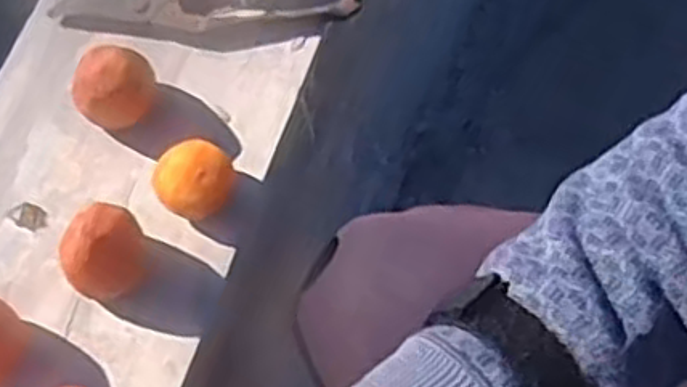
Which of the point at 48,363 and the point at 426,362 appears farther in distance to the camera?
the point at 48,363

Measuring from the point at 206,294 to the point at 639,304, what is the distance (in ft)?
0.876

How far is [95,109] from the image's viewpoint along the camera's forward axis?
22.47 inches

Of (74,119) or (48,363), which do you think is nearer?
(48,363)

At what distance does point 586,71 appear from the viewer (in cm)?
101.6

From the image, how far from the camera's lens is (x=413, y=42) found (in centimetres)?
95.6

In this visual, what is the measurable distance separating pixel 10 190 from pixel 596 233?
0.361 meters

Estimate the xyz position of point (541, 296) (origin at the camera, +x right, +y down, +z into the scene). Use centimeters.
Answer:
(7.0, 3.7, 36.4)

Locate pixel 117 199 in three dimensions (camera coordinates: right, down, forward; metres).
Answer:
(-0.139, 0.004, 0.589)

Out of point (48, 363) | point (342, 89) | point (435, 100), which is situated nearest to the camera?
point (48, 363)

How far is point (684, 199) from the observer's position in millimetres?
377

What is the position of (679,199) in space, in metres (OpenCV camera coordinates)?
(0.123, 0.002, 0.377)

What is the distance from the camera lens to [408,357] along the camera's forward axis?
1.203ft

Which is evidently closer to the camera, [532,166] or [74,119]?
[74,119]

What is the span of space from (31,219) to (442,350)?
12.23 inches

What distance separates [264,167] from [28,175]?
0.146 metres

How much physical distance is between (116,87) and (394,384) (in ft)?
0.928

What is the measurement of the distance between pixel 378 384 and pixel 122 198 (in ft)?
0.917

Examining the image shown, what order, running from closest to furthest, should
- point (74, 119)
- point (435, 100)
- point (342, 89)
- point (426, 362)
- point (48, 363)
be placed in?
point (426, 362), point (48, 363), point (74, 119), point (342, 89), point (435, 100)

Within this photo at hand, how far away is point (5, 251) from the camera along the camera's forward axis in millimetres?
563

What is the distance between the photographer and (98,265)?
516 mm

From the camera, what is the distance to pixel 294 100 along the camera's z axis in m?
0.615

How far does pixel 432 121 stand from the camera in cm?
95.7
